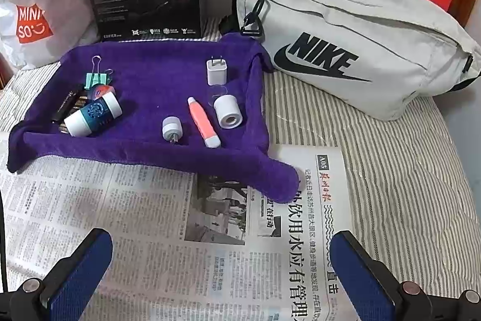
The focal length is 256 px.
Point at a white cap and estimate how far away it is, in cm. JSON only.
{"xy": [229, 111], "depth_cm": 29.6}
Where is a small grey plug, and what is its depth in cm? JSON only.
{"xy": [171, 129], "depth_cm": 28.8}
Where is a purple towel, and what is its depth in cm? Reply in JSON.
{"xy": [154, 70], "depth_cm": 38.3}
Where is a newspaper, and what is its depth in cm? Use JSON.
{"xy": [174, 270], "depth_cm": 22.4}
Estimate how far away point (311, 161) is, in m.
0.286
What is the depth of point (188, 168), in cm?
27.6
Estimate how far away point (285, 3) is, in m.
0.297
